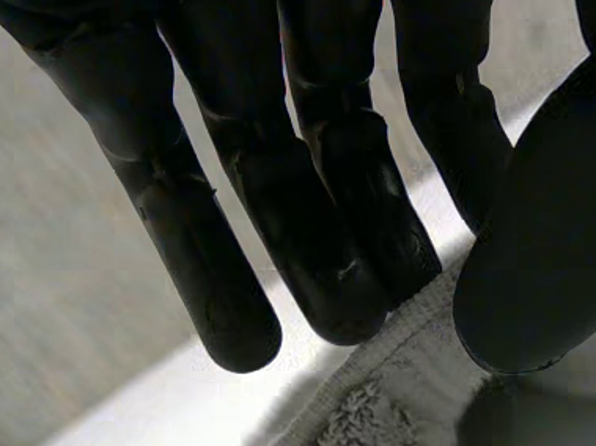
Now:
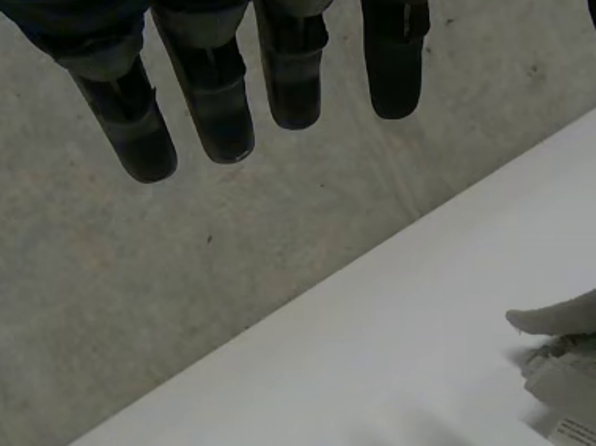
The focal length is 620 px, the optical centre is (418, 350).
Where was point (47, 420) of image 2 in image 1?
[87, 377]
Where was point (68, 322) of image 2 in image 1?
[103, 285]
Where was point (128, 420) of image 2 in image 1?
[164, 375]
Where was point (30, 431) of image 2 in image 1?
[72, 387]
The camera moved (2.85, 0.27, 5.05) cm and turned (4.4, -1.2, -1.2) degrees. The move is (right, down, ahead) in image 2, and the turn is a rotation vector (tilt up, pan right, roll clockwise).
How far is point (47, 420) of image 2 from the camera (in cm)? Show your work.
Match in image 1: (87, 377)
Lens distortion: small
Without the rotation = (87, 377) rotated by (-4.4, 1.2, 1.2) degrees = (101, 418)
Parallax in x = 101 − 47 = 54 px
Pixels from centre = 101 − 418 = -317 px
Depth = (focal length × move right − pixels from centre × move ahead) ÷ parallax = (620 × 2.85 − (-317) × 5.05) ÷ 54 = (1767 − (-1600.85)) ÷ 54 = 3367.85 ÷ 54 = 62.4 cm
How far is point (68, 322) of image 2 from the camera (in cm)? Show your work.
Match in image 1: (103, 285)
Lens distortion: small
Without the rotation = (103, 285) rotated by (-4.4, 1.2, 1.2) degrees = (122, 327)
Parallax in x = 122 − 68 = 54 px
Pixels from centre = 122 − 418 = -296 px
Depth = (focal length × move right − pixels from centre × move ahead) ÷ parallax = (620 × 2.85 − (-296) × 5.05) ÷ 54 = (1767 − (-1494.8)) ÷ 54 = 3261.8 ÷ 54 = 60.4 cm
